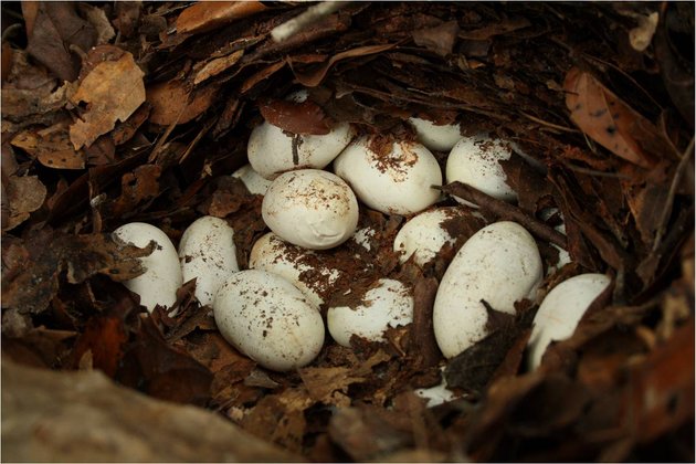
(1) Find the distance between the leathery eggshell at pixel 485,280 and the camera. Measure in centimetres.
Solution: around 47.1 cm
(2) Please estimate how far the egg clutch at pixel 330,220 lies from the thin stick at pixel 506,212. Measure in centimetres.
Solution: around 7.6 cm
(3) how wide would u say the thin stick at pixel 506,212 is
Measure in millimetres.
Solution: around 7 mm
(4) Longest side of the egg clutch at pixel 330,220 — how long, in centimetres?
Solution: around 21.3 cm
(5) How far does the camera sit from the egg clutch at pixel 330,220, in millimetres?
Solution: around 507 mm
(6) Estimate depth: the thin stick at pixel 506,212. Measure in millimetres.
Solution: around 505 mm
